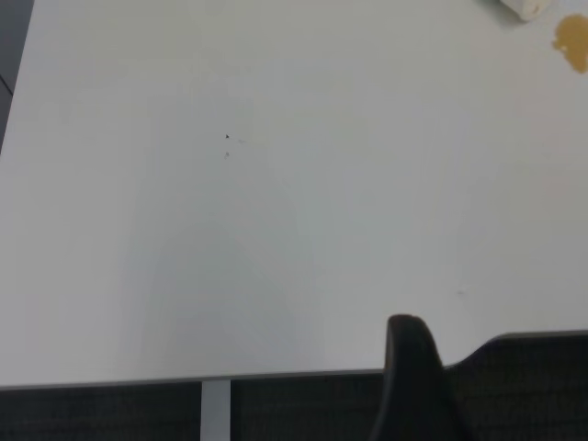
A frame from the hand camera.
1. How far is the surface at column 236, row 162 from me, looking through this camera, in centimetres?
roughly 56.2 cm
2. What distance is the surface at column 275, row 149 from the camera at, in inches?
roughly 22.4 in
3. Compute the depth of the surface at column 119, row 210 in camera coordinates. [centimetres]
roughly 53.8 cm
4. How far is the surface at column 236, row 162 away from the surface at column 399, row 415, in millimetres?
roughly 492 mm
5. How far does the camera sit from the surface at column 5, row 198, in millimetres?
roughly 543 mm
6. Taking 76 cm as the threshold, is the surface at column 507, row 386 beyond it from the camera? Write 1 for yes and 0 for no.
1
